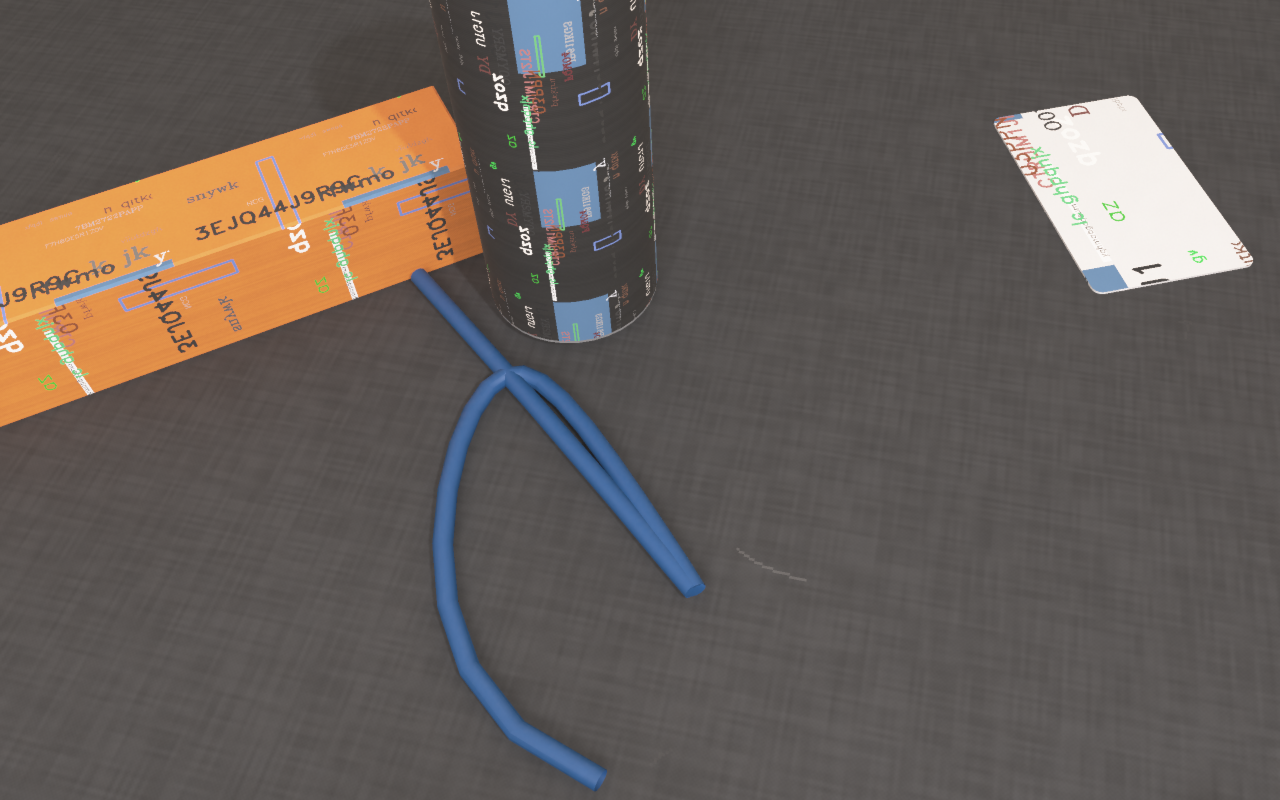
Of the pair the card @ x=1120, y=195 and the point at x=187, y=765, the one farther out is the card @ x=1120, y=195.
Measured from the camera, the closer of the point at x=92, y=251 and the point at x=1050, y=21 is the point at x=92, y=251.
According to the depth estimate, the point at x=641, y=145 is 0.31 meters from the camera.
